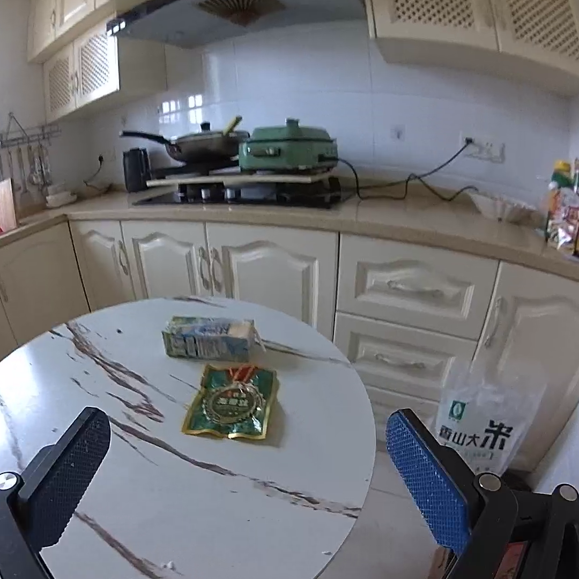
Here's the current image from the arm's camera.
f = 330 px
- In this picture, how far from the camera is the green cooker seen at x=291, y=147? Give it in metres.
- About 0.842 metres.
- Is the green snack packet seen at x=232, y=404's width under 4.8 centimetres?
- No.
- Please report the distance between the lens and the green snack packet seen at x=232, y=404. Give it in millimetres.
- About 369 millimetres.
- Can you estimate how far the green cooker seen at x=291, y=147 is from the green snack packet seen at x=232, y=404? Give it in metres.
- About 0.756 metres.
